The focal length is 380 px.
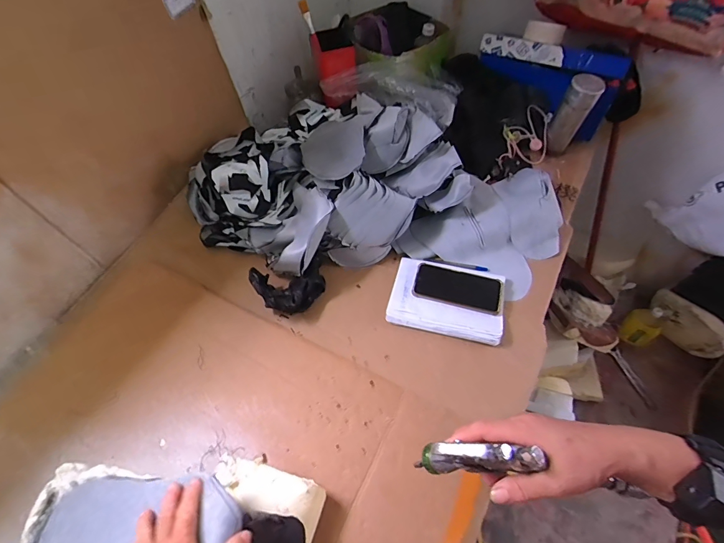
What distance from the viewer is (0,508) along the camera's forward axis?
576mm

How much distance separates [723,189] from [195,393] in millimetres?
1369

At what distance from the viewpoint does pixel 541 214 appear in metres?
0.804

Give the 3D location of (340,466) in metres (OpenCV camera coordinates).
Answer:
(-0.032, 0.294, 0.577)

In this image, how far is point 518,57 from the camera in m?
0.997

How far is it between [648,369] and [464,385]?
1.125m

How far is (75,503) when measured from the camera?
1.631 feet

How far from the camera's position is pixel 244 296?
0.752 m

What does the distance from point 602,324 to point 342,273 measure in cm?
89.1

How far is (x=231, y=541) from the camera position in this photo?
0.400 m

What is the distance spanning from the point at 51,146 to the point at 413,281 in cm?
67.3

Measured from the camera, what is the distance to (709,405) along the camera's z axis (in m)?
1.156

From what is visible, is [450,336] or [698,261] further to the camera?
[698,261]

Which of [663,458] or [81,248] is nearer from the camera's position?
[663,458]

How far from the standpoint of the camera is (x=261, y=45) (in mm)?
1017

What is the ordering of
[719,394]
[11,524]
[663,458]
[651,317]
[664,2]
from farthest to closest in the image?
[651,317], [719,394], [664,2], [11,524], [663,458]

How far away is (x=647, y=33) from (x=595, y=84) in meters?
0.171

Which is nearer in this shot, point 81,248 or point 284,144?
point 81,248

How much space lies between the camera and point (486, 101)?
109.4 cm

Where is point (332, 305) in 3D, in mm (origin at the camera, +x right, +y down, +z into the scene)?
(-58, 67, 753)

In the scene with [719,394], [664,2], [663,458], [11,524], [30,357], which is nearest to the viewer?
[663,458]

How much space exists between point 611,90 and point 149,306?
115.3cm

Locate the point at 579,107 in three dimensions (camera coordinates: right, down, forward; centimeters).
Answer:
(52.1, -39.3, 91.6)
